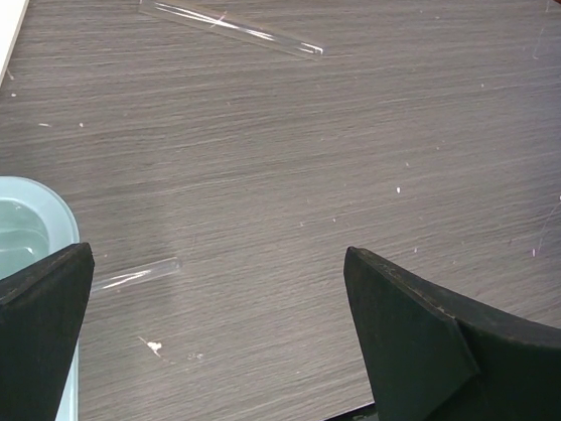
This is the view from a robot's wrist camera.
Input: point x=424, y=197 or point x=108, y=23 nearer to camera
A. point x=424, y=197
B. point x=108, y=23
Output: B
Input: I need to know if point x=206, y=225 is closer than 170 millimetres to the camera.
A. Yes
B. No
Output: B
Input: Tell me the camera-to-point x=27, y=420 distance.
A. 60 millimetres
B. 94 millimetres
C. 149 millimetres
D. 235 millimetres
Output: B
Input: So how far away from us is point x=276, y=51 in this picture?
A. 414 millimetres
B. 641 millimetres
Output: A
